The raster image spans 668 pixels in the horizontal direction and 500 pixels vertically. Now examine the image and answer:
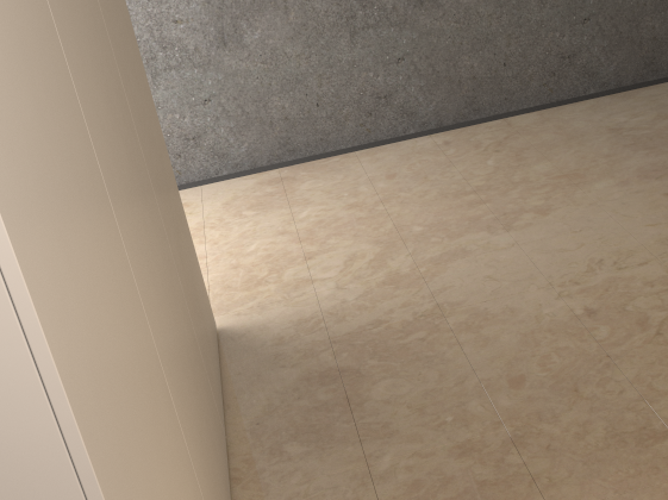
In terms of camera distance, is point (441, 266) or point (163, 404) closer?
point (163, 404)

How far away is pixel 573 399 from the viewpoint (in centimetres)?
297

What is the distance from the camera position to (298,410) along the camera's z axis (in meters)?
3.23

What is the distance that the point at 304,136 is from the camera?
5.53m

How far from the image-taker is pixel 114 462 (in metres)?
1.43

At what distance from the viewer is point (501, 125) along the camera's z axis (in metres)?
5.43

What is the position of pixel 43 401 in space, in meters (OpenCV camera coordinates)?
(-0.34, 0.18, 1.25)

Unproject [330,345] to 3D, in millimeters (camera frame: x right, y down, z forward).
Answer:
(-12, 325, 3575)

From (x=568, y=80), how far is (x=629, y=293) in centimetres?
237

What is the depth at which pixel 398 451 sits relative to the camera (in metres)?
2.91

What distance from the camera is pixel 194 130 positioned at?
5.45 metres

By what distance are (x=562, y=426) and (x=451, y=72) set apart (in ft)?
9.83

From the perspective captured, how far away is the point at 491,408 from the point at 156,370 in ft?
4.17

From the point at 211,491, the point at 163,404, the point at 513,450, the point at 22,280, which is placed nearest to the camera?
the point at 22,280

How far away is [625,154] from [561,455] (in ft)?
7.58

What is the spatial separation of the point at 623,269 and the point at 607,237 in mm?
295

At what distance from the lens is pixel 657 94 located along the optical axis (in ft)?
17.8

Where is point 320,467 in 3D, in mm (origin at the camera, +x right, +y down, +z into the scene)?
(-37, 605, 2920)

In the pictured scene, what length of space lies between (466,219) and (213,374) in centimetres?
152

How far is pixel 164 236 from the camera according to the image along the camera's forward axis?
2836mm

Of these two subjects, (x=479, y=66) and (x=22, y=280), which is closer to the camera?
(x=22, y=280)

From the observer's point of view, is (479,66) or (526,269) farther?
(479,66)

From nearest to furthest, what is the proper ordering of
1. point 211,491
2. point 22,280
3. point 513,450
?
point 22,280, point 211,491, point 513,450
